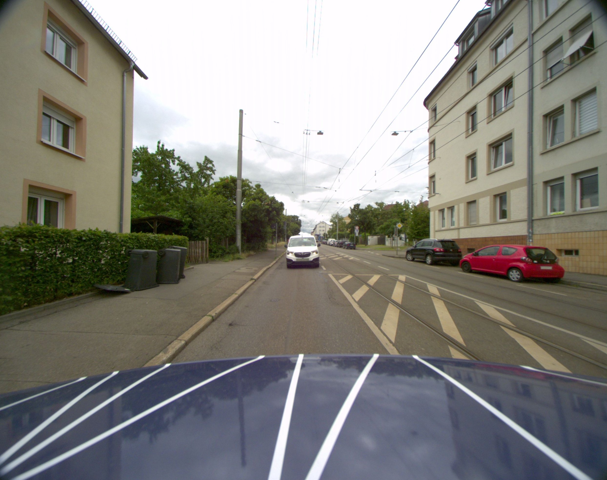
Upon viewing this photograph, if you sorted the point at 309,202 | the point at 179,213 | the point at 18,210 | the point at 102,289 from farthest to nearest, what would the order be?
1. the point at 309,202
2. the point at 179,213
3. the point at 18,210
4. the point at 102,289

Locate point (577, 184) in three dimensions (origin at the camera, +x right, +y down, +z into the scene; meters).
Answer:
(12.06, -2.44, 9.94)

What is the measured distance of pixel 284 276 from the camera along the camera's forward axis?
9.91 metres

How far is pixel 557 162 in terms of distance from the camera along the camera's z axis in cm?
1057

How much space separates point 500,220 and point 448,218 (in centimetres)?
451

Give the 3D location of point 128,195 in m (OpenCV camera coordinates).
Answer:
(-7.48, -1.88, 9.43)

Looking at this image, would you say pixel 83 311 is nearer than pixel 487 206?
Yes

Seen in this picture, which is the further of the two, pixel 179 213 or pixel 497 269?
pixel 179 213

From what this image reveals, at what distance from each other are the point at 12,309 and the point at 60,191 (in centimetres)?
496

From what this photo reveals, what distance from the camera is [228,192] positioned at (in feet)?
53.8

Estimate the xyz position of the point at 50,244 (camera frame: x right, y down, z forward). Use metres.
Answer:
(-4.61, 0.08, 3.99)

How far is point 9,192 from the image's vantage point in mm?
5577

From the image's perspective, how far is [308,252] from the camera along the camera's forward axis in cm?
1159

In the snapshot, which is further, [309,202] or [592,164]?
[309,202]

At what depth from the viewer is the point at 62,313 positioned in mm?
4223

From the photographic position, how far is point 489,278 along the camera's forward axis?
33.5ft

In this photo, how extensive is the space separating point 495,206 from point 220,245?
17680 millimetres

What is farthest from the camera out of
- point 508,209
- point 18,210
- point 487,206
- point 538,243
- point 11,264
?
point 487,206

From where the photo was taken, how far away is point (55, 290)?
4.21m

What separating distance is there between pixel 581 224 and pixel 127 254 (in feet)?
55.8

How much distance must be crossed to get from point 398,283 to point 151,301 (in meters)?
8.19

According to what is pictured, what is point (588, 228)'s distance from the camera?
9335 mm

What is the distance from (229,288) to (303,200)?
3881cm
